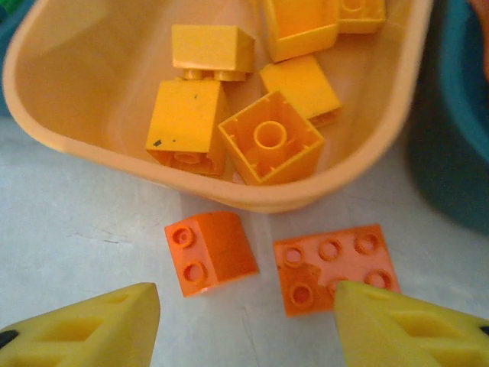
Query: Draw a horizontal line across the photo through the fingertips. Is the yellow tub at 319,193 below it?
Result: No
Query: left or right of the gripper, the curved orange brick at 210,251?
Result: Left
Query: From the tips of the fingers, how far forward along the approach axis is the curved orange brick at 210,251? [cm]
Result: 3.5 cm
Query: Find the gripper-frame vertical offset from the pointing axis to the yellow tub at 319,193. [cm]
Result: Up 2.9 cm
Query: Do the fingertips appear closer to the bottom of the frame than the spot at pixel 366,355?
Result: No
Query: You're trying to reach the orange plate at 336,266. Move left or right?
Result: Right
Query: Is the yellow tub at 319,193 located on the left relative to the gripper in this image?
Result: No
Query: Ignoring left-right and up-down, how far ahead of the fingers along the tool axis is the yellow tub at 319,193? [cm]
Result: 1.4 cm
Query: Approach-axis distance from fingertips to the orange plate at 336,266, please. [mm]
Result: 31 mm
